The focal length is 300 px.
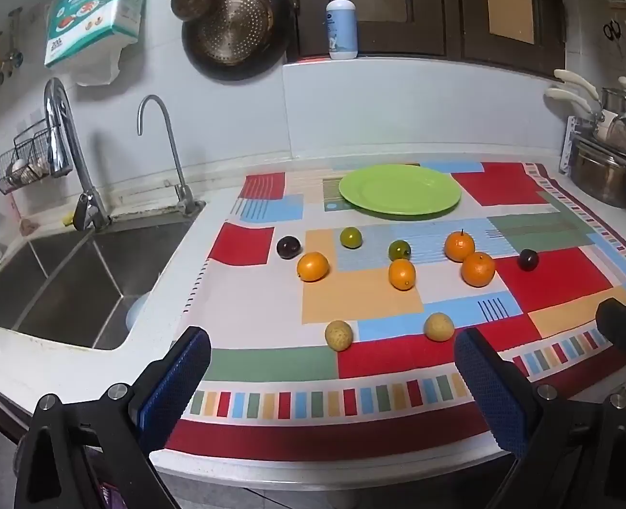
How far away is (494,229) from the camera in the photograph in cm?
39.0

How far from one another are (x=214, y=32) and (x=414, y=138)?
469 millimetres

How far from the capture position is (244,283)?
1.155 feet

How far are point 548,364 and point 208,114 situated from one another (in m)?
0.694

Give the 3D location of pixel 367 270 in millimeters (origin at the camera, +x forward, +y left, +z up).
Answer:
(349, -64, -19)

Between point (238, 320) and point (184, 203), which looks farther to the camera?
point (184, 203)

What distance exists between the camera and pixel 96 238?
1.910 ft

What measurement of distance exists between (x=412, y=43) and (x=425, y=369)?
64.2 centimetres

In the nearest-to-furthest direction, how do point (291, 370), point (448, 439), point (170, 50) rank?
point (448, 439)
point (291, 370)
point (170, 50)

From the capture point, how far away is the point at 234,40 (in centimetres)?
42.5

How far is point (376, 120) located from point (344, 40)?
18.5cm

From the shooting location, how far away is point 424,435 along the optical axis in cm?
18.1

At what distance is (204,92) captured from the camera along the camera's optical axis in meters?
0.520

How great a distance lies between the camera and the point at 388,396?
0.215 m

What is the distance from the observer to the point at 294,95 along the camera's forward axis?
1.743ft

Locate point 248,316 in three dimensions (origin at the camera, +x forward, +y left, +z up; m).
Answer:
(0.307, 0.070, -0.067)

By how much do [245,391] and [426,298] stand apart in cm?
20.6

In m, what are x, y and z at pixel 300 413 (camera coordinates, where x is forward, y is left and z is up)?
(0.213, 0.011, -0.127)

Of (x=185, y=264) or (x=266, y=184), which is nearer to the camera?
(x=185, y=264)

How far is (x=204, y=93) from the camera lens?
0.521 m

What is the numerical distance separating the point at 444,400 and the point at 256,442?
0.153 metres

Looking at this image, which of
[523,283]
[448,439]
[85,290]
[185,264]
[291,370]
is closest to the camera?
[448,439]

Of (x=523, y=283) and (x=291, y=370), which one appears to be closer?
(x=291, y=370)
